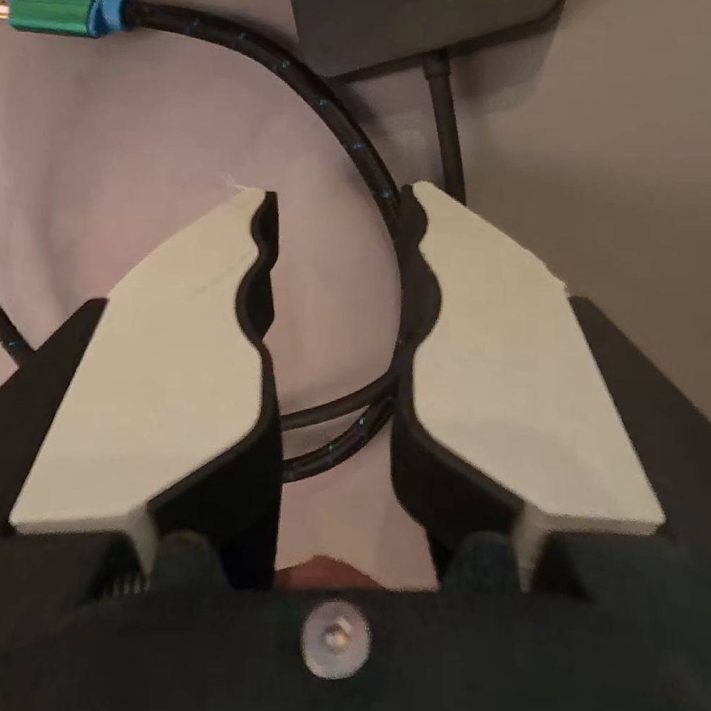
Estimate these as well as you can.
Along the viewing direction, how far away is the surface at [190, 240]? ~10.3 centimetres
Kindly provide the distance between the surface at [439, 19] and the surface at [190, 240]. ~7.5 centimetres
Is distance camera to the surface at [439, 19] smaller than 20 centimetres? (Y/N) Y
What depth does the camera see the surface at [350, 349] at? ~17.1 centimetres
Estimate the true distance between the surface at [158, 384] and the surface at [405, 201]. ~6.5 centimetres
